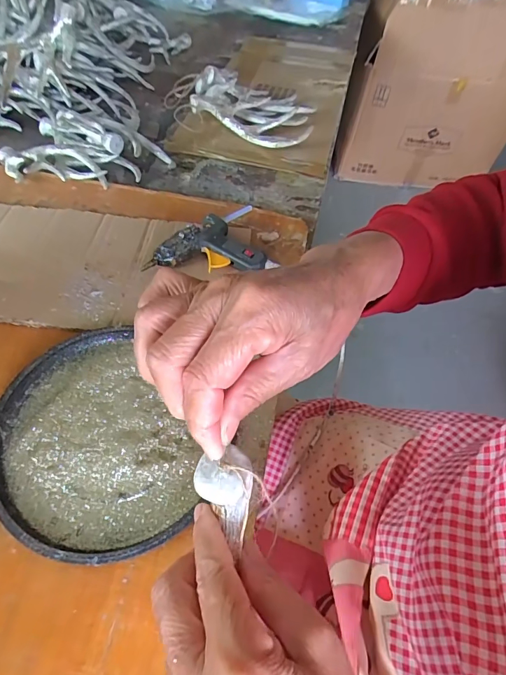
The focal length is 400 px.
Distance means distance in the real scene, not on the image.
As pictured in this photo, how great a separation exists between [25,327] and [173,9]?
4.274 ft

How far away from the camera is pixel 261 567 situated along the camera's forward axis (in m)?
0.204

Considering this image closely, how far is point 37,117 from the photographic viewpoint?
0.715 metres

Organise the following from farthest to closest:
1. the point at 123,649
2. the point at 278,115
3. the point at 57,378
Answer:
the point at 278,115, the point at 57,378, the point at 123,649

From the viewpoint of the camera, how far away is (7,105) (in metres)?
0.685

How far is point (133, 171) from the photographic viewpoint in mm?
675

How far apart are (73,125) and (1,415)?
0.510 metres

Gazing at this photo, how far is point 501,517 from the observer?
248 mm

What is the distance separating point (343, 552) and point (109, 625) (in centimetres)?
21.0

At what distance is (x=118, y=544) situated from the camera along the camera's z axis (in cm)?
32.3

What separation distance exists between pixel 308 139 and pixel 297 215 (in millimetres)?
227

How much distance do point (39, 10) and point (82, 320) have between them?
650mm

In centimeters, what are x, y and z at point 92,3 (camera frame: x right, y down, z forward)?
(-35.7, -73.9, 86.2)

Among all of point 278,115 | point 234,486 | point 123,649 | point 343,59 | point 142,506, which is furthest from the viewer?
point 343,59

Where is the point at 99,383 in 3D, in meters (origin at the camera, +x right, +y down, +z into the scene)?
(-0.163, 0.049, 0.407)

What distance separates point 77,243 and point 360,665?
549mm

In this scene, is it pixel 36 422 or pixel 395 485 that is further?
pixel 395 485

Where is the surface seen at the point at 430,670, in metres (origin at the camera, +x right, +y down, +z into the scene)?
(0.117, 0.221, 0.268)

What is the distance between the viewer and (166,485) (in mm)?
352

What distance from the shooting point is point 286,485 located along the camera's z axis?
48.2 cm

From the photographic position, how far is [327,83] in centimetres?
96.4

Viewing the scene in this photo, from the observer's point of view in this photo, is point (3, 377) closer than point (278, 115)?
Yes

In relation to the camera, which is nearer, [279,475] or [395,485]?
[395,485]
